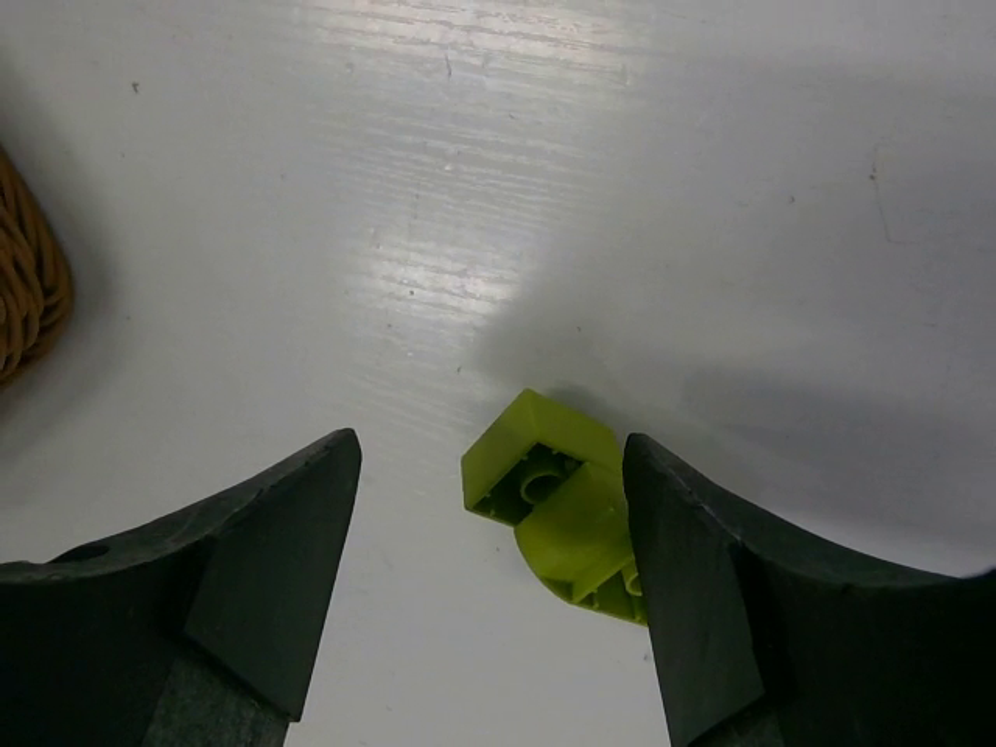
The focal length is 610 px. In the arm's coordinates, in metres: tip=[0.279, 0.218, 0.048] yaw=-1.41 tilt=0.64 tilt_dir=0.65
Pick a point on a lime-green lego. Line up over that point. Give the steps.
Lime-green lego: pixel (545, 470)
Spot straight below the gripper: (497, 435)
Gap right in the picture ~ 0.014 m
Gap up in the picture ~ -0.005 m
Picture right, in the arm's axes = (cos(yaw), sin(yaw)) = (cos(-1.41), sin(-1.41)) = (0.160, -0.987)
Picture up, in the arm's axes = (-sin(yaw), cos(yaw)) = (0.987, 0.160)
Move = gap right * picture right + gap up * picture up = 0.014 * (0.160, -0.987) + (-0.005) * (0.987, 0.160) = (-0.003, -0.015) m
New position = tip + move = (0.279, 0.218) + (-0.003, -0.015) = (0.276, 0.203) m
Distance to move = sqrt((-0.003)**2 + (-0.015)**2) = 0.015 m
Lined up already (within 0.02 m)? 0.015 < 0.02, so yes
